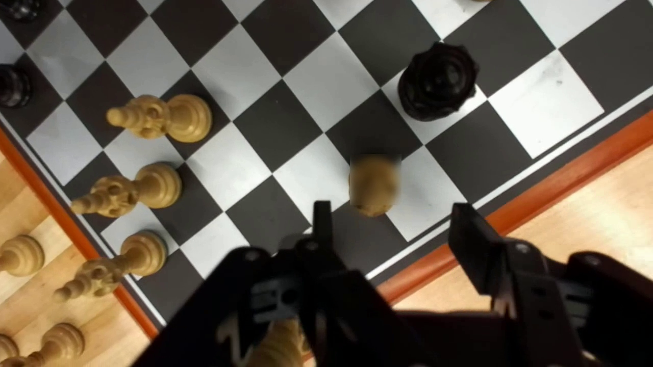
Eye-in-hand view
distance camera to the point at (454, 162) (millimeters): 207
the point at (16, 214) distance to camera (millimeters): 279
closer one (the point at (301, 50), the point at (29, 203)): point at (301, 50)
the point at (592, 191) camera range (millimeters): 206
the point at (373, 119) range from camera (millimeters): 210
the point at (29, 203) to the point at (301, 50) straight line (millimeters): 233
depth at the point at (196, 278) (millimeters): 247
